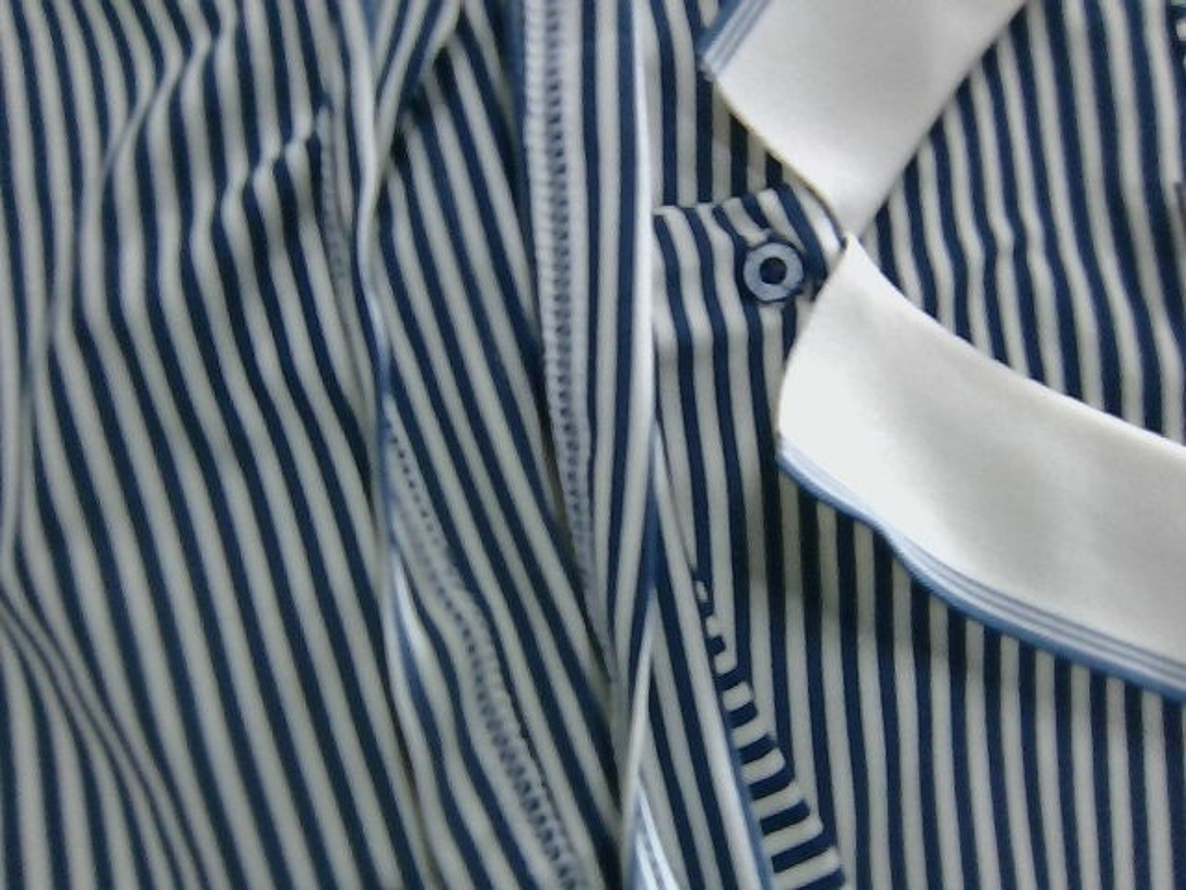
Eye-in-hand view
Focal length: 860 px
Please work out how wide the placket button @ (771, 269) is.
I'd estimate 1.0 cm.
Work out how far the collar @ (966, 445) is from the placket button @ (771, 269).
My estimate is 4.4 cm.
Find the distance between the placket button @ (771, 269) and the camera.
Depth: 14.6 cm.
